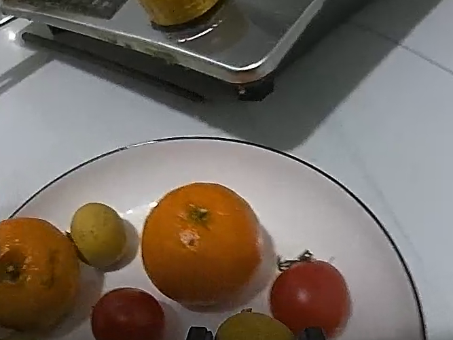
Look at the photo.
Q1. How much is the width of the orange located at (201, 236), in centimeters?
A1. 4.1 cm

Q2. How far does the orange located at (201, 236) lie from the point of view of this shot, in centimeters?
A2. 13.3 cm

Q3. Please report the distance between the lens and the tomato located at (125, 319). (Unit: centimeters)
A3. 13.2 cm

